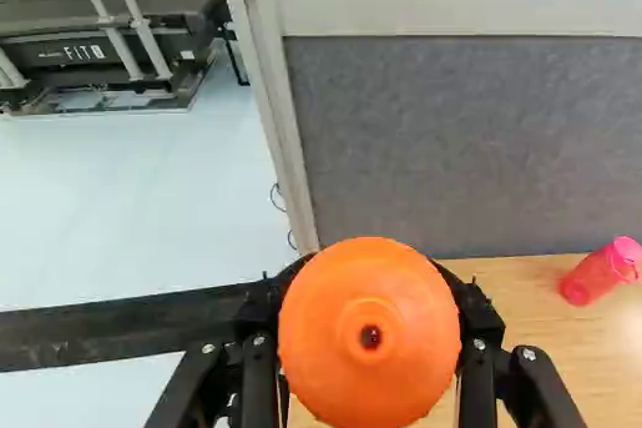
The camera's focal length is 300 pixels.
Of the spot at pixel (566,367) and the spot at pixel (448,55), the spot at pixel (566,367) is lower.
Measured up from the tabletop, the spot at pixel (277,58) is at 42.8 cm.
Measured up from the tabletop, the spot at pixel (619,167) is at 24.0 cm.
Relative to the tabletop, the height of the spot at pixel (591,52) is 42.8 cm.
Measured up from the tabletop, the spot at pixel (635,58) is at 42.2 cm.
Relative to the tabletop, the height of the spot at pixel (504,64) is 41.2 cm.
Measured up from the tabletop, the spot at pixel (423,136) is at 31.1 cm.
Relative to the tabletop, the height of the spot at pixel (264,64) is 42.2 cm.
